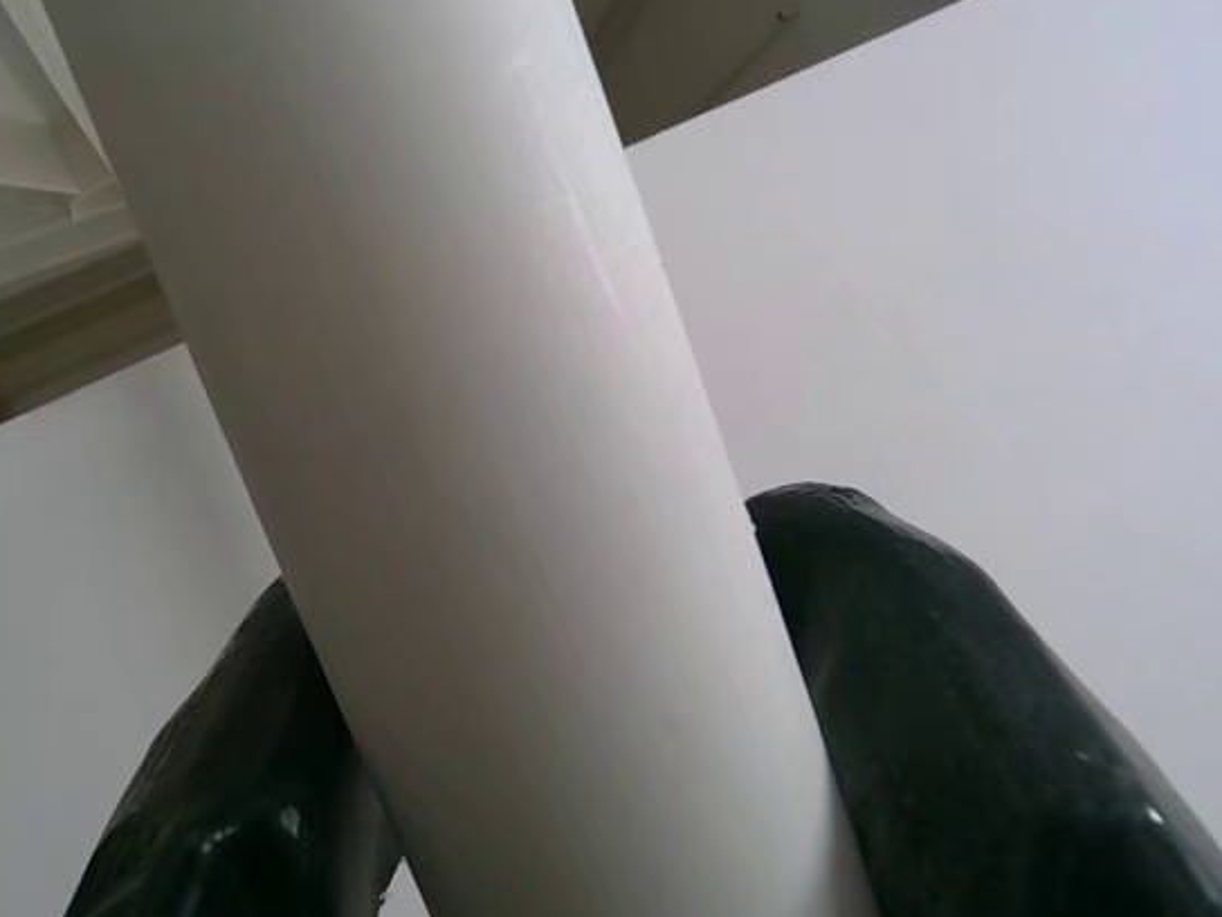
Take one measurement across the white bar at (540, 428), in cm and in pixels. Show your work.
Physical span ≈ 3.2 cm
Opposite edges: (268, 525), (696, 374)
Apparent span = sqrt((696 - 268)^2 + (525 - 374)^2) = 454 px
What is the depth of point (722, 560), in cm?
6.2
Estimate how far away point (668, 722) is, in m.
0.06
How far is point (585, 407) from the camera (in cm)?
5.8
